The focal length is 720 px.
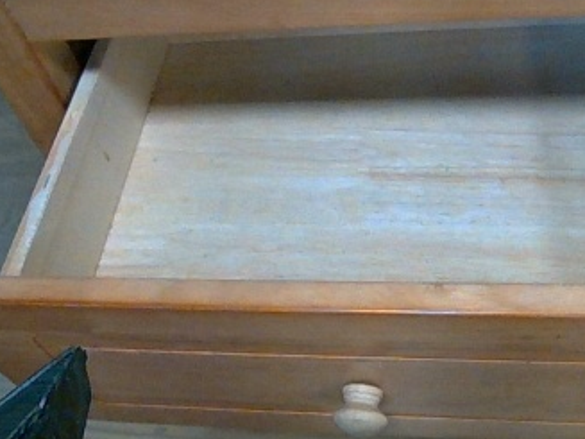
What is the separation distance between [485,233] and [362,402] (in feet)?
0.447

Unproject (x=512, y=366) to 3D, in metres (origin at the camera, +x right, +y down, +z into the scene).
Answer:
(0.089, 0.059, 0.286)

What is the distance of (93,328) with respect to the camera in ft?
1.000

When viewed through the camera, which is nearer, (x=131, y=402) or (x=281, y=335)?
(x=281, y=335)

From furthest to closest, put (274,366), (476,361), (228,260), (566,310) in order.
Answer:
(228,260) > (274,366) > (476,361) > (566,310)

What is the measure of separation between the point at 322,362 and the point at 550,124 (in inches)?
8.99

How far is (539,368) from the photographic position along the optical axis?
284 millimetres

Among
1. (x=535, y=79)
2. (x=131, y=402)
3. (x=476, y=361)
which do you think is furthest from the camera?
(x=535, y=79)

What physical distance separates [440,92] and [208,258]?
0.612 feet

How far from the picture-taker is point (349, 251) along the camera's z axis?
16.00 inches

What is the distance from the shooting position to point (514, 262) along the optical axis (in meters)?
0.386

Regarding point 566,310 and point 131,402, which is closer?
point 566,310

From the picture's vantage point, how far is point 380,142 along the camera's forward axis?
0.448m

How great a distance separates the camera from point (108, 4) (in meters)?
0.364

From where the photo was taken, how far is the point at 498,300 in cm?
25.8

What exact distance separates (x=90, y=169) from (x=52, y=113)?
0.166ft

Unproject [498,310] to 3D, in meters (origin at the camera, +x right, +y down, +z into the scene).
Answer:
(0.074, 0.033, 0.256)

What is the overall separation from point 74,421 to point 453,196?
0.347 meters

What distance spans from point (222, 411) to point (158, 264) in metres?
0.101

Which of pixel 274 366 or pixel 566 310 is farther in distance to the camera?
pixel 274 366

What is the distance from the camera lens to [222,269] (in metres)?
0.414

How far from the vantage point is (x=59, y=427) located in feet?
0.292

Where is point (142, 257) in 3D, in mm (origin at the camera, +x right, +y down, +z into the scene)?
(-90, 22, 429)
